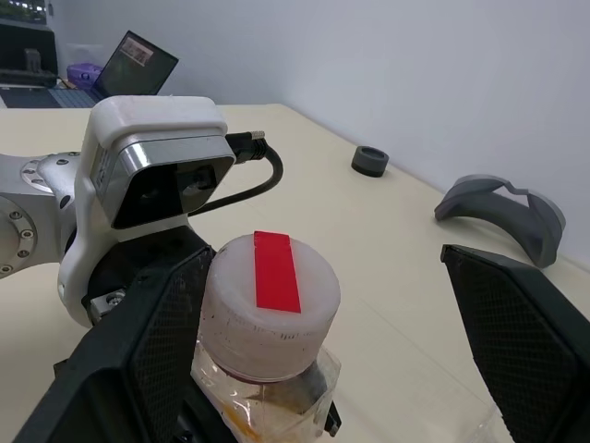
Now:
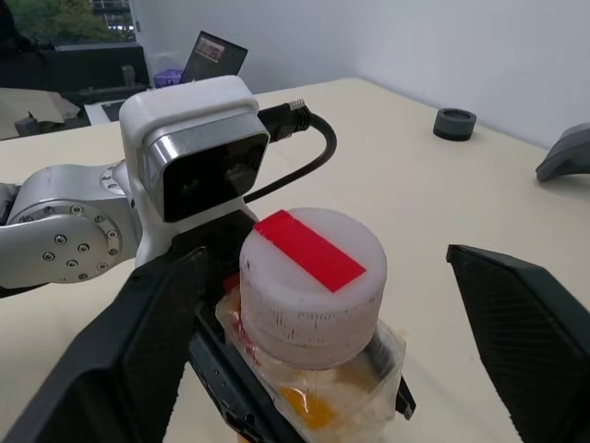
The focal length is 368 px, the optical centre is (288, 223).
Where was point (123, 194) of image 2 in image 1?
[50, 192]
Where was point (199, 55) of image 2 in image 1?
[124, 54]
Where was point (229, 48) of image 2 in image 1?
[158, 54]
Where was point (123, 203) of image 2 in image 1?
[48, 202]
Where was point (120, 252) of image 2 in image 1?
[31, 255]
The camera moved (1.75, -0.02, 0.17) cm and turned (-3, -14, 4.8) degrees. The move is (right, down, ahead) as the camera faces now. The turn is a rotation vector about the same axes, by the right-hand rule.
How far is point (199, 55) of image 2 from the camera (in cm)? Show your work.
Match in image 1: (124, 54)
Lens distortion: small
With the camera's turn undone = (124, 54) rotated by (3, 14, -4.8) degrees = (207, 54)
Disparity in x = 207 - 199 = 8 px, too small to triangulate
Depth by eye: about 95.0 cm
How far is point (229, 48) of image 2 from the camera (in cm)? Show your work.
Match in image 1: (158, 54)
Lens distortion: small
With the camera's turn undone = (158, 54) rotated by (3, 14, -4.8) degrees = (237, 48)
Disparity in x = 237 - 229 = 8 px, too small to triangulate
Depth by eye: about 88.3 cm
